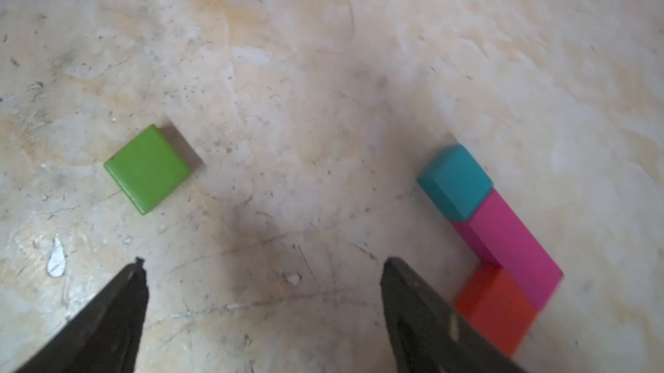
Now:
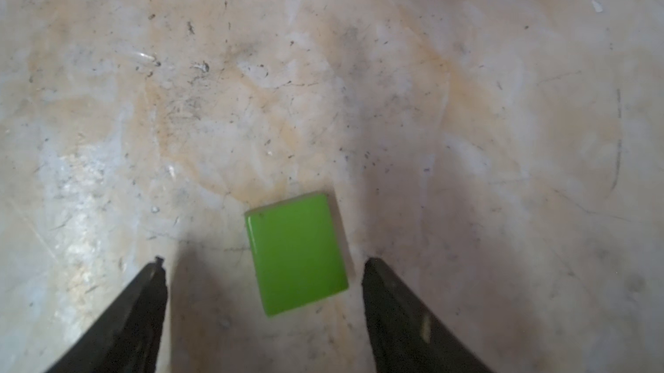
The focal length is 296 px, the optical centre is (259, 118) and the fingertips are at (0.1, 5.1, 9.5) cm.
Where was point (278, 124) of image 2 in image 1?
[113, 98]
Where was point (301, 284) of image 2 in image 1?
[157, 185]
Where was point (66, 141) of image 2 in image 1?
out of view
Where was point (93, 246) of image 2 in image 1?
[8, 244]
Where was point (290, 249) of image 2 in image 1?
[141, 168]
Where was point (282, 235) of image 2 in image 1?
[134, 163]
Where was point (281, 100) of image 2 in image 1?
[108, 81]
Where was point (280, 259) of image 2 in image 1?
[137, 178]
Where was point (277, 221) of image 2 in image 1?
[126, 157]
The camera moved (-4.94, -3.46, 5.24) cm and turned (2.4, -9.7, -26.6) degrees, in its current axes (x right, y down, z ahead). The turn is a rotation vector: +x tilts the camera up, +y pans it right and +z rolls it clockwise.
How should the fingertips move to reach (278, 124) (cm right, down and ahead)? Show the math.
Match in image 1: (113, 98)
Lens distortion: small
With the camera's turn undone = (113, 98) rotated by (-2.4, 9.7, 26.6) degrees = (190, 63)
Shift in x = 190 - 278 = -88 px
Pixels from centre = 190 - 259 = -69 px
Depth = (focal length * move right - pixels from centre * move ahead) / shift = (296 * (-4.94) - (-69) * 5.24) / (-88) = (-1462.24 - (-361.56)) / (-88) = -1100.68 / (-88) = 12.5 cm
Right of the camera = (x - centre x) * depth / focal length = (278 - 259) * 12.5 / 296 = 0.8 cm
Down from the camera = (y - centre y) * depth / focal length = (124 - 118) * 12.5 / 296 = 0.3 cm
From the fingertips = (right, down, depth) - fingertips = (0.8, 0.3, 12.5) - (0.1, 5.1, 9.5) = (0.7, -4.8, 3.0) cm
If I closed now, would that point be between the fingertips? no
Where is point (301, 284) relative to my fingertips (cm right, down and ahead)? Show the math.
Match in image 1: (157, 185)
Lens distortion: small
With the camera's turn undone = (157, 185) rotated by (-2.4, 9.7, 26.6) degrees = (188, 154)
Shift in y = 154 - 284 = -130 px
Pixels from centre = 154 - 118 = 36 px
Depth = (focal length * move down - pixels from centre * move ahead) / shift = (296 * (-3.46) - 36 * 5.24) / (-130) = (-1024.16 - 188.64) / (-130) = -1212.8 / (-130) = 9.3 cm
Right of the camera: about 1.3 cm
Down from the camera: about 4.9 cm
From the fingertips = (right, down, depth) - fingertips = (1.3, 4.9, 9.3) - (0.1, 5.1, 9.5) = (1.2, -0.2, -0.2) cm
If I closed now, would that point be between the fingertips? yes
